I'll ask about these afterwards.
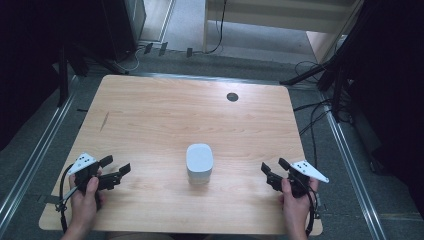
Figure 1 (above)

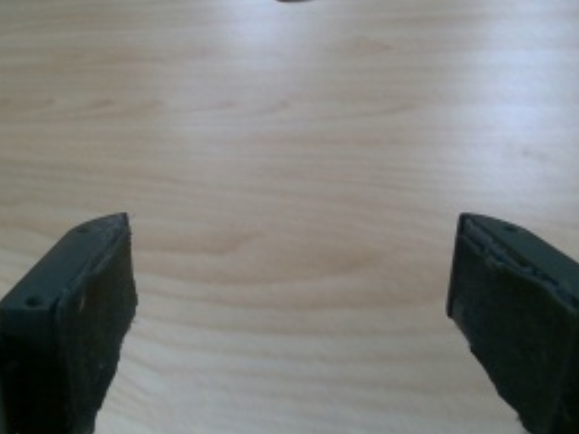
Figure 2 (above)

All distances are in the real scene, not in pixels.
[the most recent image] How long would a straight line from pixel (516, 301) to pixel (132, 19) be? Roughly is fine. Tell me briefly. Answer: About 0.41 m apart.
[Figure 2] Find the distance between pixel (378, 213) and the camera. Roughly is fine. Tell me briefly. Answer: 0.20 m.
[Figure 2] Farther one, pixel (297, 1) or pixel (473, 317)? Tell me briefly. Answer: pixel (297, 1)
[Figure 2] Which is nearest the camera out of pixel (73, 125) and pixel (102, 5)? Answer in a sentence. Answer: Pixel (73, 125) is in front.
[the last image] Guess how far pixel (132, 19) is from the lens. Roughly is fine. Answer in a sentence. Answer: Its depth is about 0.41 m.
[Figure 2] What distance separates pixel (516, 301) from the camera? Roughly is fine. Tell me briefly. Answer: Roughly 0.08 m from the viewpoint.
